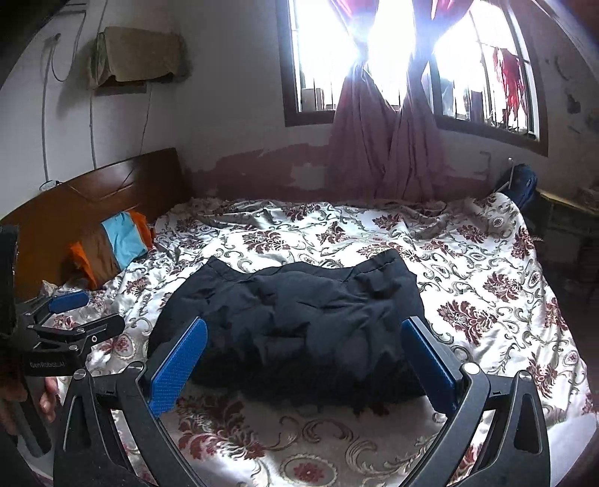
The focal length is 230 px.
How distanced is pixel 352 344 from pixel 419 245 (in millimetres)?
621

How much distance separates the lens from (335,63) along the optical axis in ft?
3.274

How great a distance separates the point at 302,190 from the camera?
4.474 ft

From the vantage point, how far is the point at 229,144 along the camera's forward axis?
1345 mm

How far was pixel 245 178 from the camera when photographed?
4.693ft

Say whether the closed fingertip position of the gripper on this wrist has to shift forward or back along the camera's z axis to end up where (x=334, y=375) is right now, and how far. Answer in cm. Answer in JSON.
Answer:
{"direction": "forward", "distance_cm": 15.3}

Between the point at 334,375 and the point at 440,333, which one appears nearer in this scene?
the point at 334,375

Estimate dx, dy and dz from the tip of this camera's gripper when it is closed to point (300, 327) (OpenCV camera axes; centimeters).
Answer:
(-0.3, 7.7, 21.1)

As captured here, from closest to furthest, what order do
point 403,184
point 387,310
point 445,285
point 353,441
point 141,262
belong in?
point 353,441 → point 387,310 → point 445,285 → point 141,262 → point 403,184

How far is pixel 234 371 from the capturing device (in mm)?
318

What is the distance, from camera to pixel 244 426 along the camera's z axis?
293 mm

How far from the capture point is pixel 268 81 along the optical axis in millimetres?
1100

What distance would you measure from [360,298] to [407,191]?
3.173ft

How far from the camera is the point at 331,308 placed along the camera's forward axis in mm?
375

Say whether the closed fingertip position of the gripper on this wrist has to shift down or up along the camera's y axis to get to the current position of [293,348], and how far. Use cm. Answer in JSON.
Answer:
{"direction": "down", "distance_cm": 10.4}

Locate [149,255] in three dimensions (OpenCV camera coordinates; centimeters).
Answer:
(-75.4, 1.2, 97.0)

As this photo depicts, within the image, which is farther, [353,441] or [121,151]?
[121,151]

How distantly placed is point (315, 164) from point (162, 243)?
0.964 m

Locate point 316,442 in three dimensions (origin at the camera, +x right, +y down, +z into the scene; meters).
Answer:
(0.021, 0.276, 0.251)

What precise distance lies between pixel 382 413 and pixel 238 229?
90.4 cm

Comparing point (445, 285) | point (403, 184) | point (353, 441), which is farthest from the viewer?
point (403, 184)

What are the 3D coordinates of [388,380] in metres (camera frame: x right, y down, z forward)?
(0.118, 0.173, 0.263)

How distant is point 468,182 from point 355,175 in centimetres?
68.0

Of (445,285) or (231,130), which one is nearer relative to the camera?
(445,285)

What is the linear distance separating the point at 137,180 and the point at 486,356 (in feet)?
5.709

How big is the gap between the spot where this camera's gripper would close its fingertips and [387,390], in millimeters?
234

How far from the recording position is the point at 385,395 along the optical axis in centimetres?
26.3
